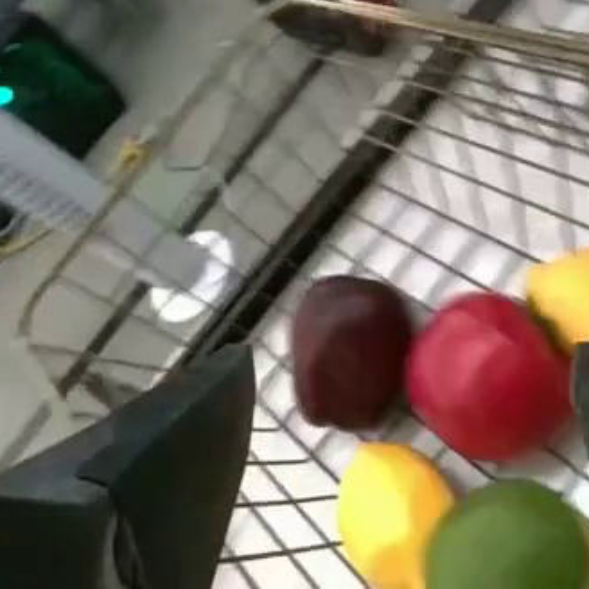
Prompt: Would the fingertips overshoot the dark red apple at column 351, row 336 if the gripper advanced 30 centimetres? Return a boolean.
Response: true

Prompt: For the green lime at column 507, row 543 to reach the dark red apple at column 351, row 336, which vertical direction in the image does it need to move?
Response: up

Prompt: Which way across the photo must the green lime at column 507, row 543 be dragged so that it reaches the yellow lemon at column 395, row 500? Answer right or left.
Response: left

Prompt: robot gripper, avoid the yellow lemon at column 395, row 500: which vertical image direction?
Response: up

Prompt: The green lime at column 507, row 543 is the destination. Which way should the dark red apple at column 351, row 336 be pushed: left or right?
Response: right

Prompt: Along the gripper's pointing axis, does a displacement of 10 centimetres leave the fingertips short of the plane level with the green lime at column 507, row 543? Return a boolean.
Response: false

Prompt: Is it true that advancing the gripper 11 centimetres would make its fingertips overshoot the yellow lemon at column 395, row 500? Return a boolean.
Response: true

